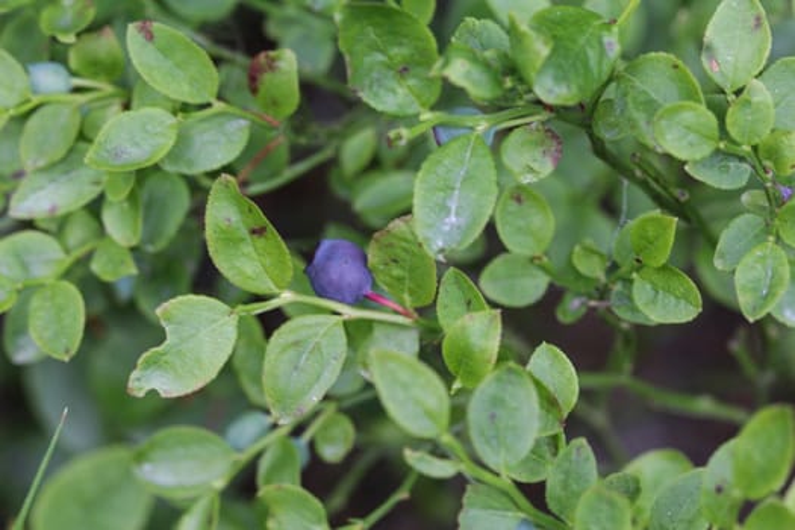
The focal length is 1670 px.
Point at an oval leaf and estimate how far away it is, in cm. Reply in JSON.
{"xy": [455, 194], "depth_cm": 17.6}
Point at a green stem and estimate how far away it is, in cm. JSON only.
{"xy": [323, 305], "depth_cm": 18.6}
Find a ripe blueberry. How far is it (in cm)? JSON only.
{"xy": [339, 271], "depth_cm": 18.9}
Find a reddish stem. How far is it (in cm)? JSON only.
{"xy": [389, 305], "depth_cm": 19.1}
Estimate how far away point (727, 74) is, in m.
0.176
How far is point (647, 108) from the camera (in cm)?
17.6
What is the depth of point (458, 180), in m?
0.176
